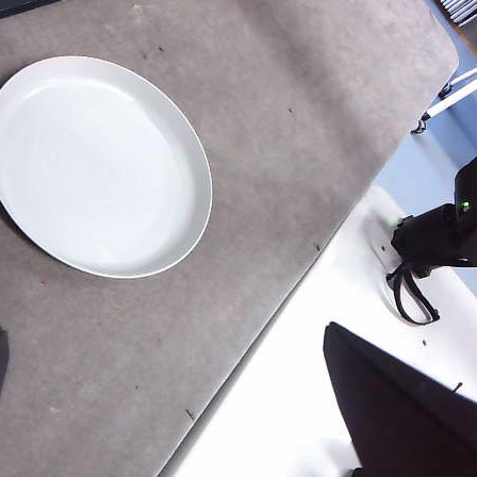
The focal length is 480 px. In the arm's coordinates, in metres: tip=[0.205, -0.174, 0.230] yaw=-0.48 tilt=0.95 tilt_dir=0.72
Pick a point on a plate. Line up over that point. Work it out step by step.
Plate: at (99, 167)
Spot straight below the gripper: (13, 426)
Gap right in the image ≈ 0.037 m
Gap up in the image ≈ 0.188 m
Image right, in the arm's axes = (cos(yaw), sin(yaw)) = (cos(-0.48), sin(-0.48)) = (0.887, -0.462)
Image up, in the arm's axes = (-sin(yaw), cos(yaw)) = (0.462, 0.887)
Move = gap right × image right + gap up × image up = 0.037 × (0.887, -0.462) + 0.188 × (0.462, 0.887) = (0.120, 0.150) m
New position = tip + move = (0.205, -0.174) + (0.120, 0.150) = (0.325, -0.024) m
Length of the move = √(0.120² + 0.150²) = 0.192 m
Lined up before the move (within 0.02 m)? 0.192 ≥ 0.02, so no
